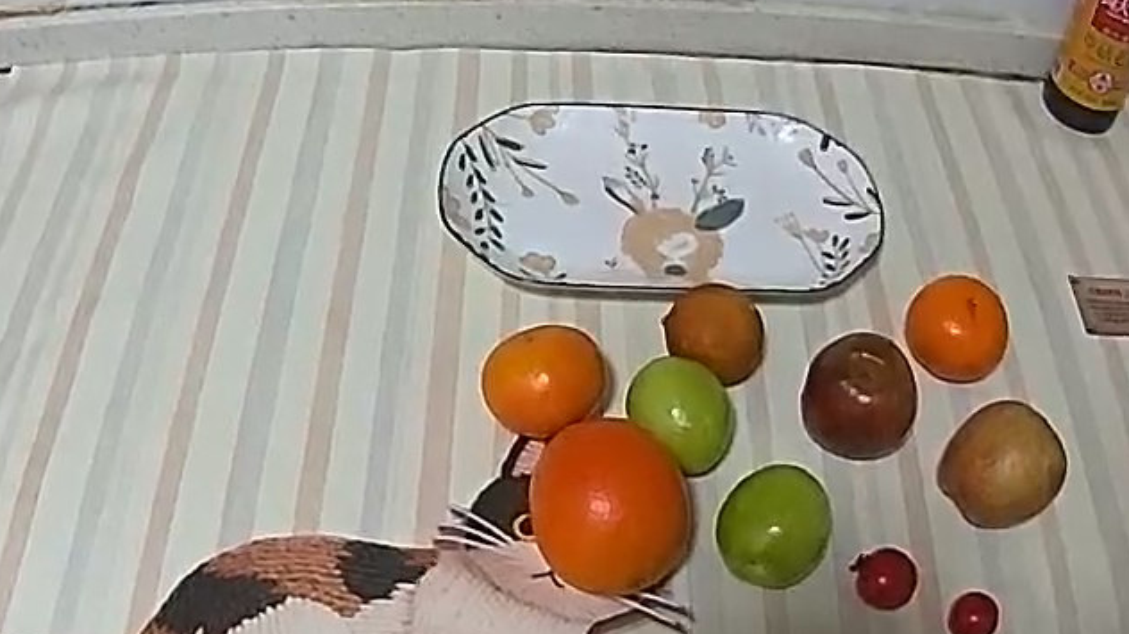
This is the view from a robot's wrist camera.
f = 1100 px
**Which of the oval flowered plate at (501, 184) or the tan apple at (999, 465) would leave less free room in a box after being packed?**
the oval flowered plate

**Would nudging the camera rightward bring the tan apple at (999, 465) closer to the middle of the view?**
yes

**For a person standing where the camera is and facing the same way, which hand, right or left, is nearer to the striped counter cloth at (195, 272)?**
left

